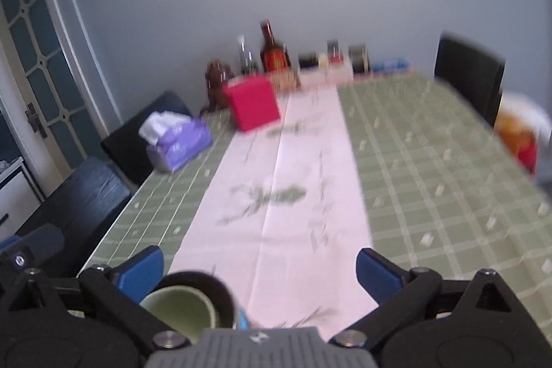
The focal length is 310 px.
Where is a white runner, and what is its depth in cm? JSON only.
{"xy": [280, 225], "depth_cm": 46.4}
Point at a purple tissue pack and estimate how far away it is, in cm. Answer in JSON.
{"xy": [179, 145], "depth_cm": 74.5}
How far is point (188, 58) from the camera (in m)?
1.122
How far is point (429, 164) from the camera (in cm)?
47.4
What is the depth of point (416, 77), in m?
0.844
